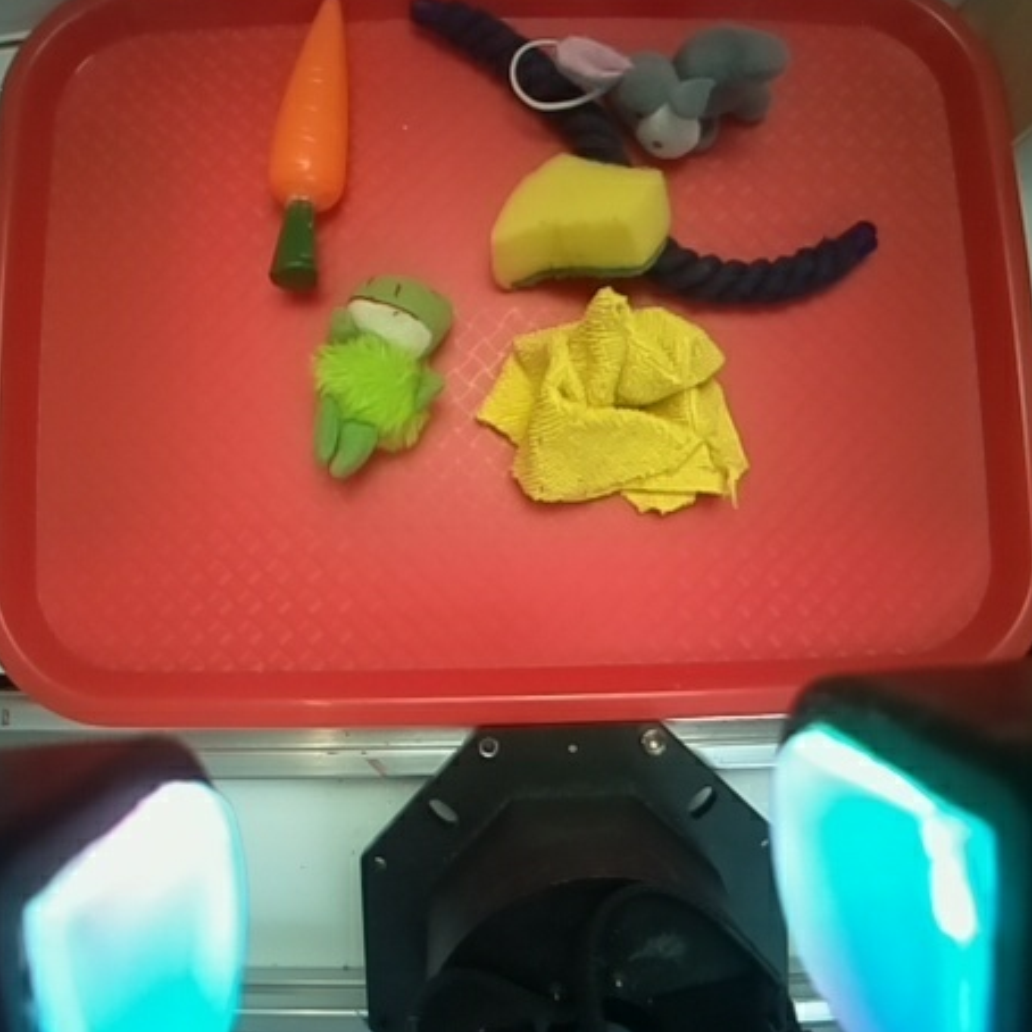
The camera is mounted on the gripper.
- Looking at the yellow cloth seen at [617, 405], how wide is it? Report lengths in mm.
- The span of the yellow cloth seen at [617, 405] from edge to edge is 83 mm.
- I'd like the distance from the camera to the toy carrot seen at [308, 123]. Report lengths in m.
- Measured from the camera, the toy carrot seen at [308, 123] is 0.268 m away.
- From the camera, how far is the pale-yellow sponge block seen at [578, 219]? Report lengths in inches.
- The range from the camera to the pale-yellow sponge block seen at [578, 219] is 9.8 in.
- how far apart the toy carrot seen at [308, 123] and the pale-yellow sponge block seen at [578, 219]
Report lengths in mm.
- As the crow flies, the toy carrot seen at [308, 123] to the pale-yellow sponge block seen at [578, 219] is 108 mm.
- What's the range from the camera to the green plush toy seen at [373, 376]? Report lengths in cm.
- The green plush toy seen at [373, 376] has a depth from the camera of 25.4 cm.
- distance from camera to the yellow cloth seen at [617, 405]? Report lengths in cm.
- In camera coordinates, the yellow cloth seen at [617, 405] has a depth of 26.8 cm.
